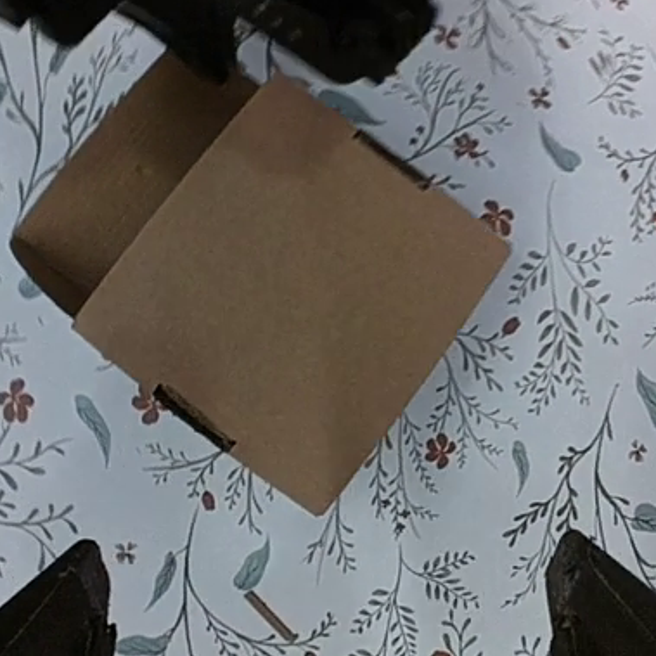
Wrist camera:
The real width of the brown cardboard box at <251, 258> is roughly 105 mm.
